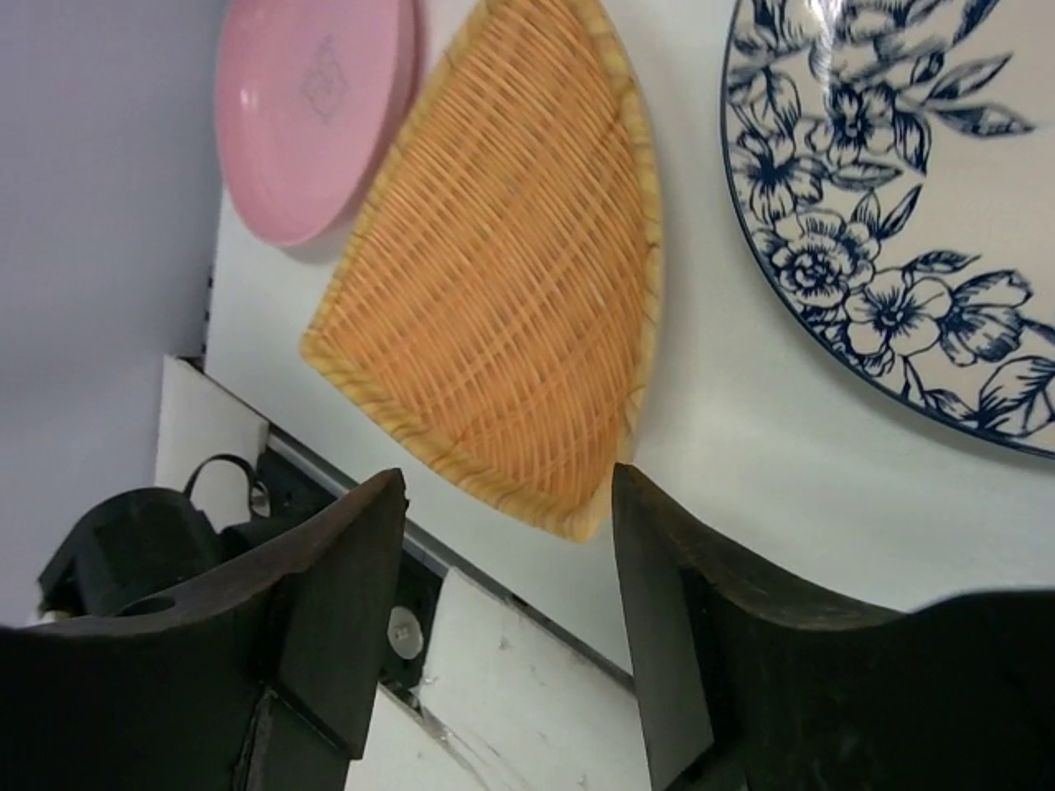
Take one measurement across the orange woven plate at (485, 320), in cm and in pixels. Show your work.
True size ≈ 17.9 cm
Edge pixels: (435, 470), (622, 50)
Size in pixels = sqrt((622 - 435)^2 + (470 - 50)^2) = 460 px
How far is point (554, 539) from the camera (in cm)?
29.1
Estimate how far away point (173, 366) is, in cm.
56.1
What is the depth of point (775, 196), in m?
0.205
